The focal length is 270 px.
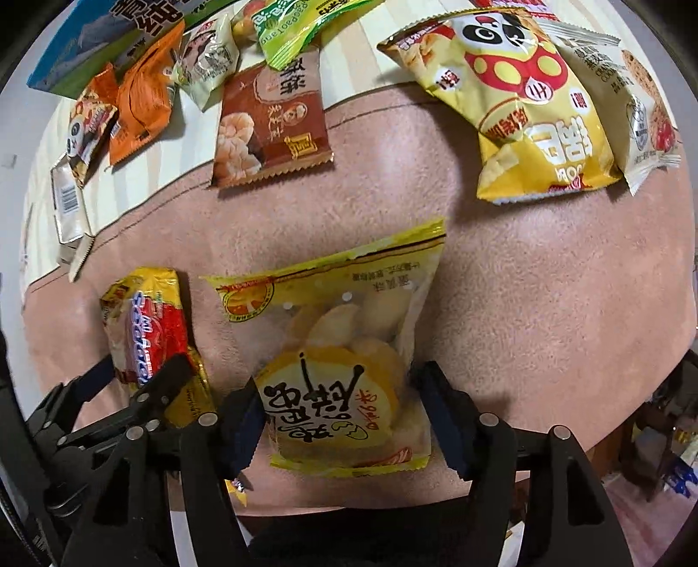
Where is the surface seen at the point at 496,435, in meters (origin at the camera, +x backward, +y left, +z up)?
(-0.063, -0.039, -0.040)

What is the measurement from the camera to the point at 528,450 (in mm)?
61

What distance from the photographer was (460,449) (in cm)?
6.5

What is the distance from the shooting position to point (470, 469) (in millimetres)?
59

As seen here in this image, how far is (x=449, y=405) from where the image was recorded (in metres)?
0.080

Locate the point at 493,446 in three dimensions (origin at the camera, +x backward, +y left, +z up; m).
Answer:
(-0.059, -0.036, -0.041)

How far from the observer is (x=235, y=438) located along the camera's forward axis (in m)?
0.065

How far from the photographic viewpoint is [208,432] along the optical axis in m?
0.061

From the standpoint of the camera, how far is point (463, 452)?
0.063m

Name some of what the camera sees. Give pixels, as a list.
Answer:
- noodle packet [143, 323]
- brown packet [270, 118]
- yellow panda bag [522, 100]
- cookie packet [646, 108]
- blue-green box [100, 39]

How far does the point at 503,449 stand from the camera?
0.057 metres
